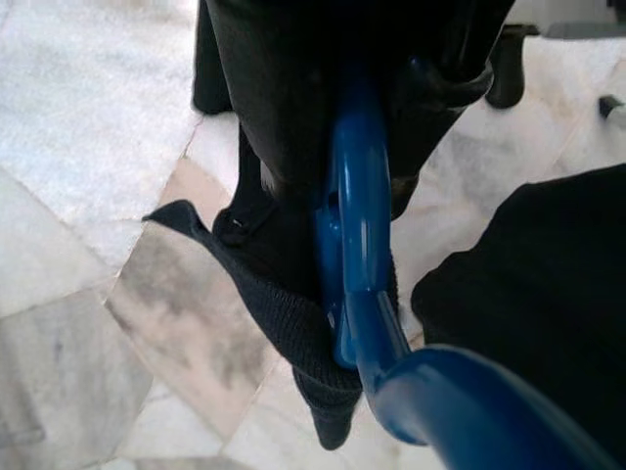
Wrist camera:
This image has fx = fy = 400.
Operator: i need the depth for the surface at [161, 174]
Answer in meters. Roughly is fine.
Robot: Roughly 0.61 m from the viewpoint.
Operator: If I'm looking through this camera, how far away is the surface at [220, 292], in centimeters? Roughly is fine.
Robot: 63 cm or so.
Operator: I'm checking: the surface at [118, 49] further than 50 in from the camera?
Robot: no
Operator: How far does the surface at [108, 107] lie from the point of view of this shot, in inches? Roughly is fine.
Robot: Roughly 24 in.
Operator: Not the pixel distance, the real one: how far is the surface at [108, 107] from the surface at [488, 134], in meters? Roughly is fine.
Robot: About 0.60 m, straight-line.
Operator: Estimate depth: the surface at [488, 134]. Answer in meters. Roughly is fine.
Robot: Its depth is about 0.64 m.
